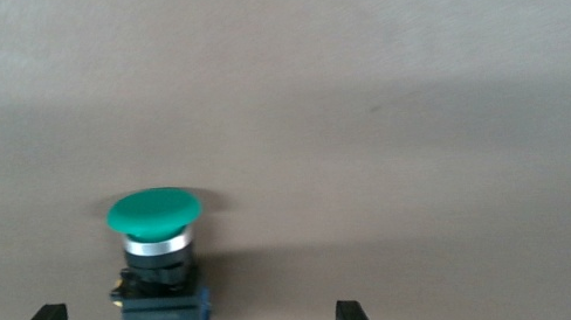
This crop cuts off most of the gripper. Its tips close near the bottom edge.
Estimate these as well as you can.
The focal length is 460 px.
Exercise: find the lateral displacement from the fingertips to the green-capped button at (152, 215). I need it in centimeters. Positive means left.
2.2

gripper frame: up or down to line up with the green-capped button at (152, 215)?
up

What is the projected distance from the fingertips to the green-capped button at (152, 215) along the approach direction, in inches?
0.8

